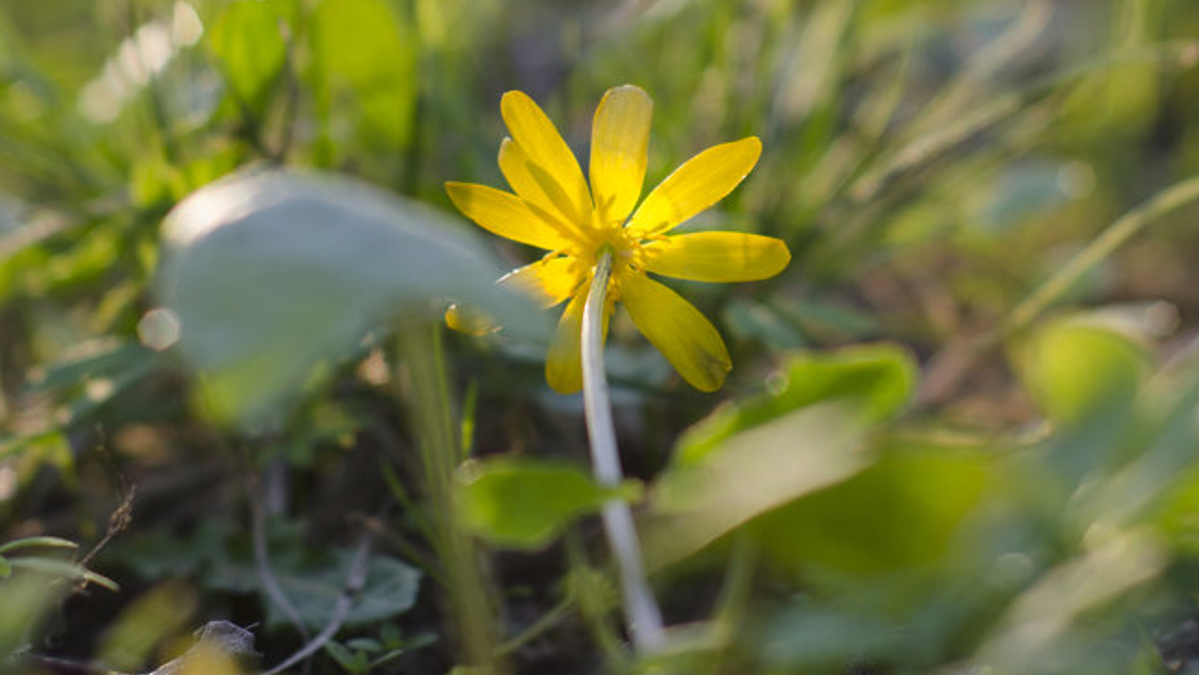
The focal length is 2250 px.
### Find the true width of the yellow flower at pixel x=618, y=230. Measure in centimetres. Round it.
Just about 3 cm.

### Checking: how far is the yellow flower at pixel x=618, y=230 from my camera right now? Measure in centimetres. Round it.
That's 20 cm.

